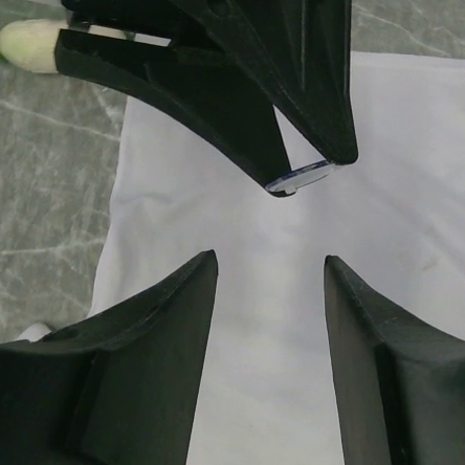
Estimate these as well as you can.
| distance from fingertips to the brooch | 5.2 cm |
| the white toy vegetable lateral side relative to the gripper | Left |
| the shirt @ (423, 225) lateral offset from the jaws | Right by 13.1 cm |
